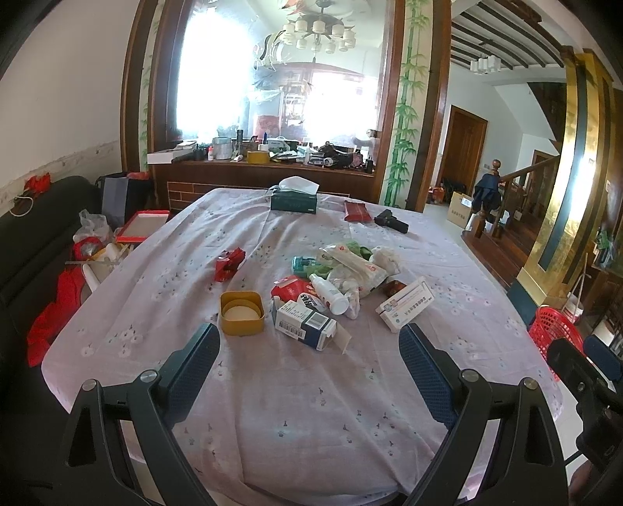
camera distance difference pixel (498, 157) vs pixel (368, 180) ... 108.9 inches
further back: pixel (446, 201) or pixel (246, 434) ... pixel (446, 201)
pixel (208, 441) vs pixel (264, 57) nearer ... pixel (208, 441)
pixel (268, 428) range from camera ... 8.2 inches
